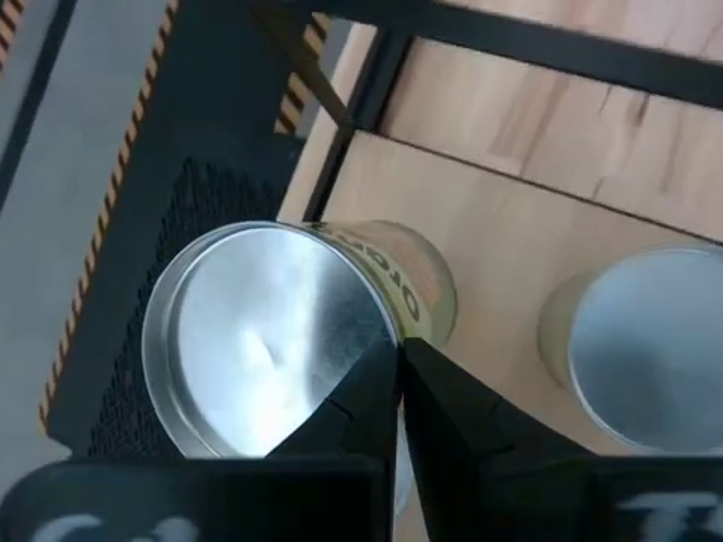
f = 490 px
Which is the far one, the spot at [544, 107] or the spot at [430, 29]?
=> spot at [544, 107]
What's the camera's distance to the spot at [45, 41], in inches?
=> 57.3
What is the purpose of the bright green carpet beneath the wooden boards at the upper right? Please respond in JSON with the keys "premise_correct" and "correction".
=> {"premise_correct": false, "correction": "No bright green carpet is visible; the upper right shows a light wood-grain surface crossed by a dark bar."}
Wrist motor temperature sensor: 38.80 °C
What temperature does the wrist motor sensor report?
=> The wrist motor temperature sensor reports 38.80 °C.
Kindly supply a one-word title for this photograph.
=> Cans
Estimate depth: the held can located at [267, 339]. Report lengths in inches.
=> 5.0
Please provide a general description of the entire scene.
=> The photograph looks down past dark gripper fingers at metal-topped cylindrical containers on and near a light wooden surface. To the left, there is a dark area with a bristly black patch, bordered by black-and-tan diagonal stripes, beside a grey floor.
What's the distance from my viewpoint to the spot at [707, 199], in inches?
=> 10.6
